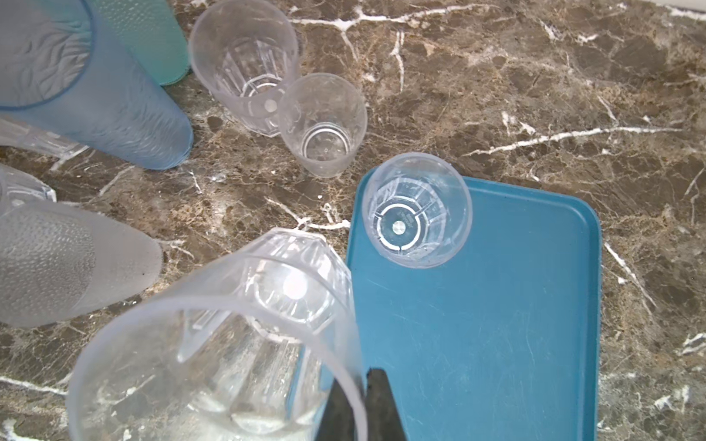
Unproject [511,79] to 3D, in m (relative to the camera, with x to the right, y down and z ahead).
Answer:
(0.189, -0.156, 0.344)

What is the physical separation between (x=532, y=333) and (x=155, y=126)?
15.69 inches

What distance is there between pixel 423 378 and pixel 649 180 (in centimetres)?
34.3

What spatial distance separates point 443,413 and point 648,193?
1.095 feet

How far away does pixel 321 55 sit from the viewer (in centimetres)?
33.4

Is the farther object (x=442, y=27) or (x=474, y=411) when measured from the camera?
(x=442, y=27)

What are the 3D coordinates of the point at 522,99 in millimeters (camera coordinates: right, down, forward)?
(200, -133, 341)

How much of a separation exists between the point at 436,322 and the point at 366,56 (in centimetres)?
28.5

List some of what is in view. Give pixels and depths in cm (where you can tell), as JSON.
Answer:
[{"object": "clear faceted glass", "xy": [223, 345]}, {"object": "dark teal tray", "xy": [509, 323], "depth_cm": 30.1}]

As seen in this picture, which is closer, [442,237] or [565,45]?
[442,237]

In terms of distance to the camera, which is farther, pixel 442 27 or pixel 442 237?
pixel 442 27

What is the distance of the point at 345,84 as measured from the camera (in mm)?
248

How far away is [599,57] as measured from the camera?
1.164ft

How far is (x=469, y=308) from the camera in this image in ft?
0.986

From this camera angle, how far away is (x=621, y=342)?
12.26 inches

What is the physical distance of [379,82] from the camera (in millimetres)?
334

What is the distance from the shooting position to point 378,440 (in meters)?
0.066

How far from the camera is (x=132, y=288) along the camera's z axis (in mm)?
253
